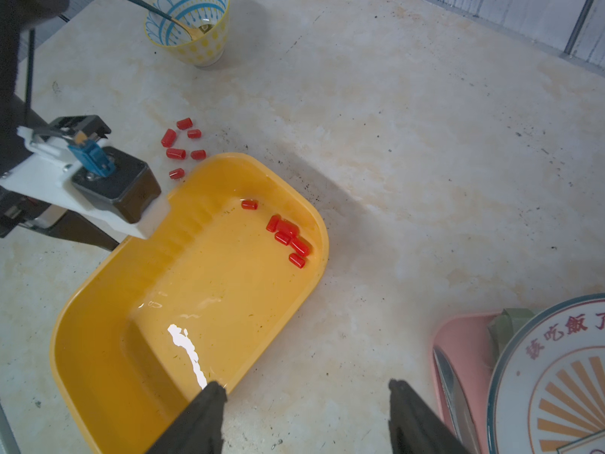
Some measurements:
How far are the pincers' tips from the pink tray located at x=468, y=342? Report lengths in cm.
The pink tray located at x=468, y=342 lies roughly 19.7 cm from the fingertips.

What is the projected distance from the fingertips to the printed plate located at x=578, y=374 along the approach direction? Report lengths in cm.
The axial distance from the jaws to the printed plate located at x=578, y=374 is 7.3 cm.

For the printed plate located at x=578, y=374, what's the left/right correction for the gripper? Report lengths in cm.
The off-center distance of the printed plate located at x=578, y=374 from the gripper centerline is 21.0 cm to the right.

